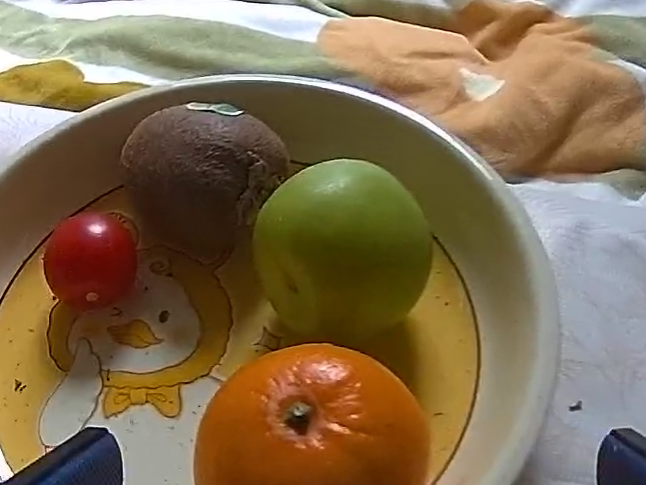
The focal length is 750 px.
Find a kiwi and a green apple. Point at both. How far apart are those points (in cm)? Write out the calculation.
Kiwi: at (204, 185), depth: about 23.1 cm
Green apple: at (343, 250), depth: about 20.1 cm
Offset across the image: about 4.9 cm
Depth offset = 23.1 - 20.1 = 3.0 cm
Straight-line distance = sqrt(offset across the image^2 + depth offset^2) = sqrt(4.9^2 + 3.0^2) = 5.7 cm
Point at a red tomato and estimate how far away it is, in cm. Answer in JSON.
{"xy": [89, 260], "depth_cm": 22.5}
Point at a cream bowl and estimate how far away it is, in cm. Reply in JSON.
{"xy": [528, 285], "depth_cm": 21.3}
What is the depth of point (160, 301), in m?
0.243
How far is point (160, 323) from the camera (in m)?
0.237
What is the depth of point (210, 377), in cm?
22.5
